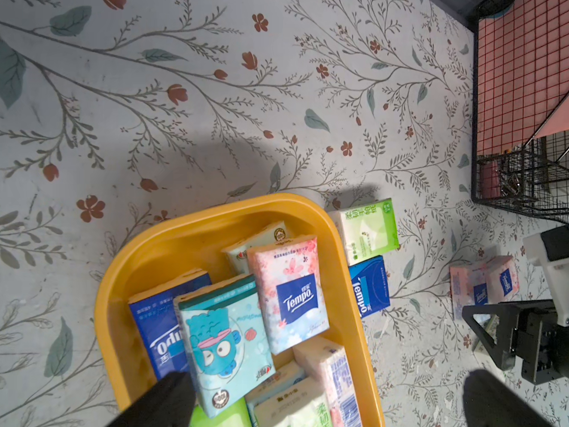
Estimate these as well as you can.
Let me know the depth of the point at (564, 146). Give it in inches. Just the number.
16.7
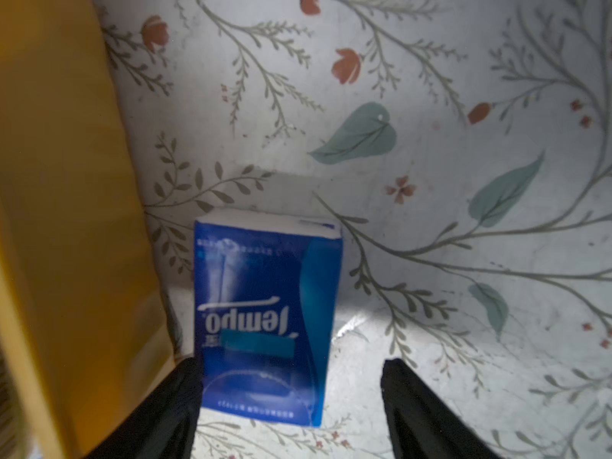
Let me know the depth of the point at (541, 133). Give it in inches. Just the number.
4.0
